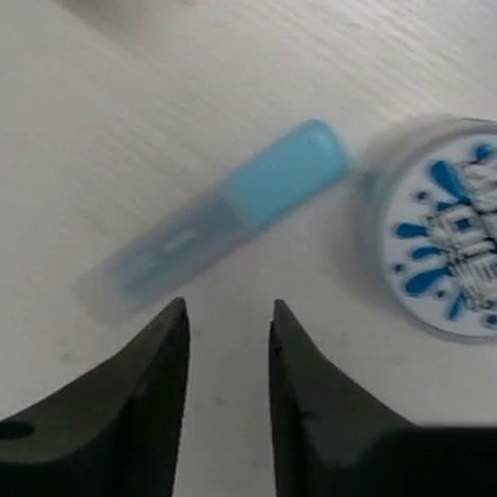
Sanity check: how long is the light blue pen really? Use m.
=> 0.123
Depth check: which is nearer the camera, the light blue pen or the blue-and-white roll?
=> blue-and-white roll
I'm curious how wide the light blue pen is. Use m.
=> 0.026
